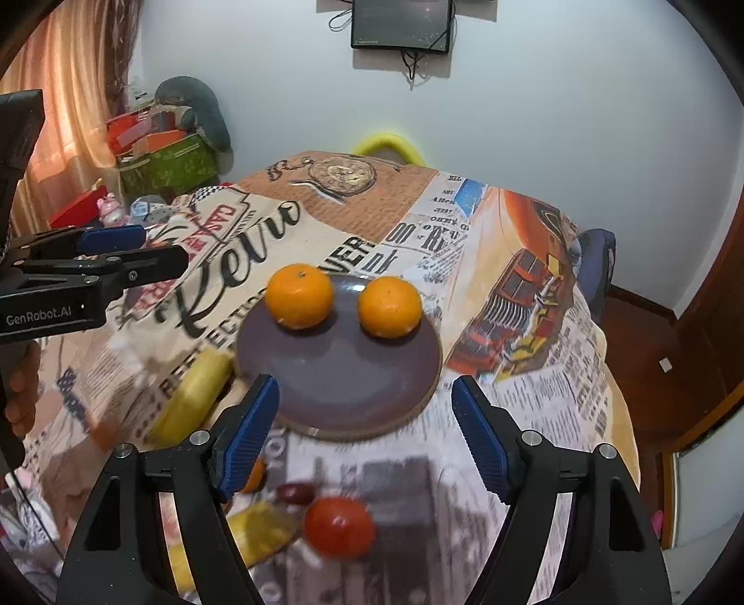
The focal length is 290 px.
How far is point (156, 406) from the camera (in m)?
0.21
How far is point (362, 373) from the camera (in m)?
0.26
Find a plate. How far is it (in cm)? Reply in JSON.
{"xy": [347, 385], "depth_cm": 24.8}
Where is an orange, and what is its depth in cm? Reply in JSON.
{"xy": [388, 307], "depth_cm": 26.4}
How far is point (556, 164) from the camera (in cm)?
94.4
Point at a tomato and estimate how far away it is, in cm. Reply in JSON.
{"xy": [339, 528], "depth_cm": 13.6}
